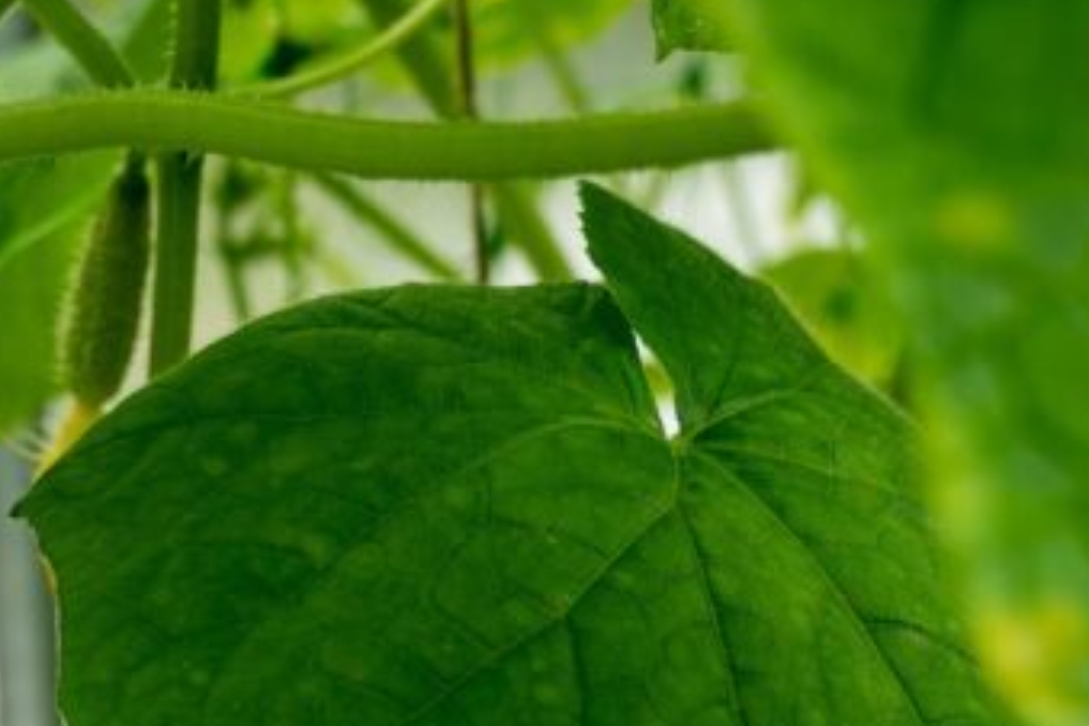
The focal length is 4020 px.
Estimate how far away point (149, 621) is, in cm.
47.6
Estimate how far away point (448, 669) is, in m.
0.48
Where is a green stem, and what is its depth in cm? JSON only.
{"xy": [245, 146], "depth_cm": 44.8}
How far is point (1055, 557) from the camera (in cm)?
27.7
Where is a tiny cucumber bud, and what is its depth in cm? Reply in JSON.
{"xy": [107, 293], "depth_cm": 57.7}
